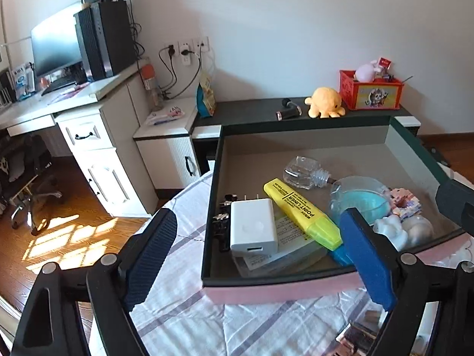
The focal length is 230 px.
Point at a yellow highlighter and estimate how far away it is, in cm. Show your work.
Position in the image: (300, 212)
Edges: (294, 223), (313, 204)
Size in pixels = √((313 − 294)² + (223 − 204)²) = 27 px
True size ≈ 2.5 cm
Distance from the camera = focal length × true size ÷ size in pixels = 230 × 2.5 ÷ 27 = 21.3 cm
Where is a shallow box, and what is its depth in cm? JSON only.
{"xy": [283, 289], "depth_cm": 16.1}
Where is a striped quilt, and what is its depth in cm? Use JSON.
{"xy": [192, 329], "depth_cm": 15.6}
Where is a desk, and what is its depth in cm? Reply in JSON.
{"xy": [70, 101], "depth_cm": 73.8}
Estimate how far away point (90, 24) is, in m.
0.738
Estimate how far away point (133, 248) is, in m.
0.074
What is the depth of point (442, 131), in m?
1.499
